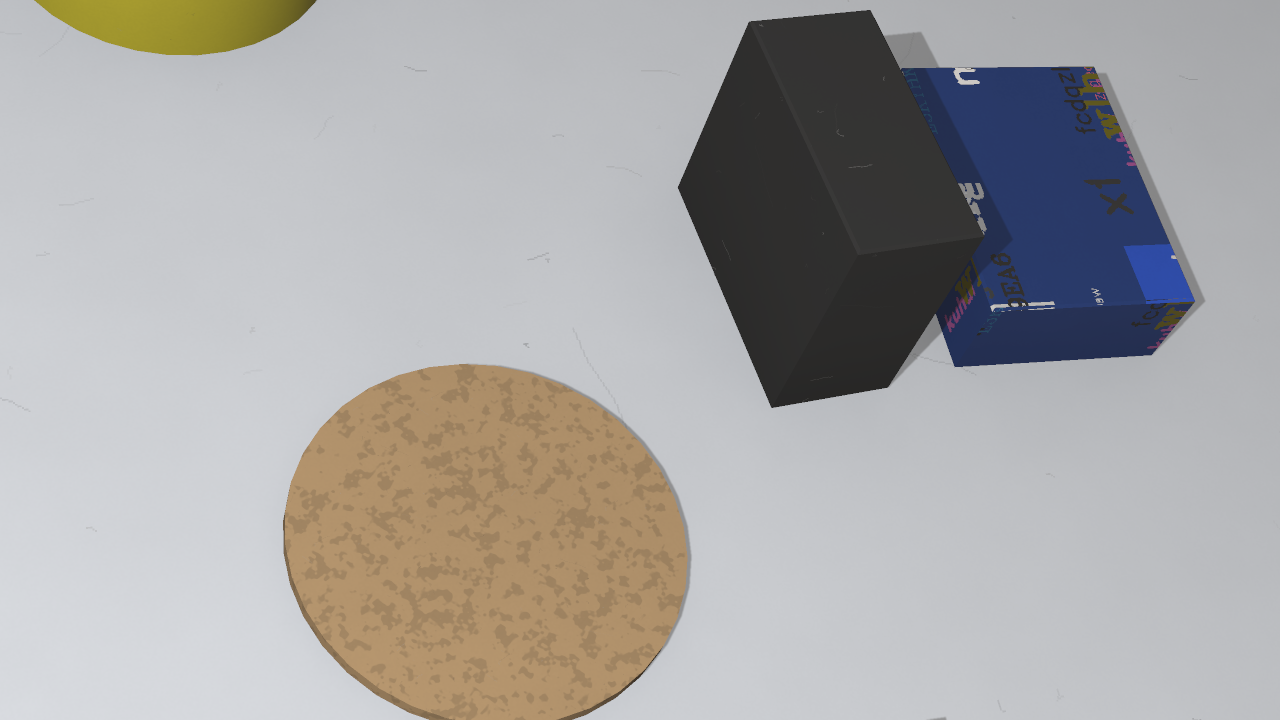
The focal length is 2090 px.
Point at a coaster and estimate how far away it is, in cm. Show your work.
Pixel: (484, 546)
Edges: (283, 542), (685, 542)
Size in the image = 685 - 283 = 402 px
True size: about 10.4 cm
Depth = focal length * true size / size in the image = 2090 * 10.4 / 402 = 54.1 cm
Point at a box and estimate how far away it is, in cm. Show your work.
Pixel: (1049, 220)
Edges: (1031, 67), (1072, 359)
Size in the image = sqrt((1072 - 1031)^2 + (359 - 67)^2) = 295 px
True size: about 9.3 cm
Depth = focal length * true size / size in the image = 2090 * 9.3 / 295 = 65.9 cm
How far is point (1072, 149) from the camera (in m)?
0.63
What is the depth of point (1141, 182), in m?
0.63
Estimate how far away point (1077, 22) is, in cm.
70.5
